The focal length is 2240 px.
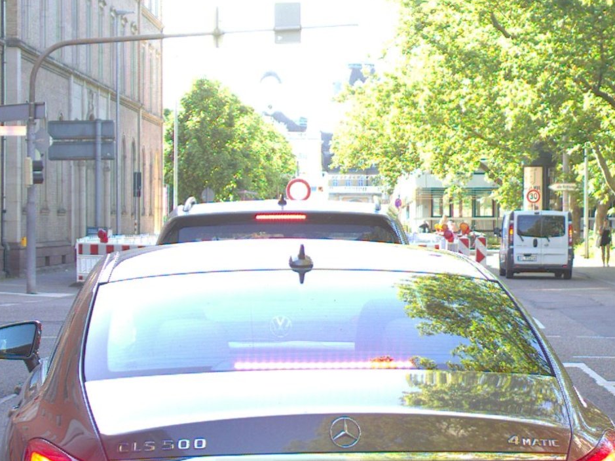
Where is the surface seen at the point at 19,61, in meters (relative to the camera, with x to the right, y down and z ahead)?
(-7.19, -4.19, 56.48)

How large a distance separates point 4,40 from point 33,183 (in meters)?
4.59

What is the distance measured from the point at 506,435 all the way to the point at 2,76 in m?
49.1

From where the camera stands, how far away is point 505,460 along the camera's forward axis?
5767 millimetres

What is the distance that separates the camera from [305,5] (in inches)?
1890

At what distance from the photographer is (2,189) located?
177 ft

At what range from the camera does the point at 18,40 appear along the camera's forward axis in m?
55.9

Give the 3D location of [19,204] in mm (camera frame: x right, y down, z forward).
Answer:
(-7189, -633, 56262)

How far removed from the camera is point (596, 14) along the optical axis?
218 feet

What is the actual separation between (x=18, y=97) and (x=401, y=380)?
166 ft

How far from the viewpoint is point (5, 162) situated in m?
54.2

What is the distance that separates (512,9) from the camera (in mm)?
71362

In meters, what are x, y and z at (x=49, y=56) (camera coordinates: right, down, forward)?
(-6.75, -4.53, 59.10)

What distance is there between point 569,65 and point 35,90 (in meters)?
19.2

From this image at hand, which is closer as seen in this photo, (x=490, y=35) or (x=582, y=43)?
(x=582, y=43)

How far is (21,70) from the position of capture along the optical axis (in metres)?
56.6

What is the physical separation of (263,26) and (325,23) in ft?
4.36

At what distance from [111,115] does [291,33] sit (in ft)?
83.4

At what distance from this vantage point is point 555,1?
66938 mm
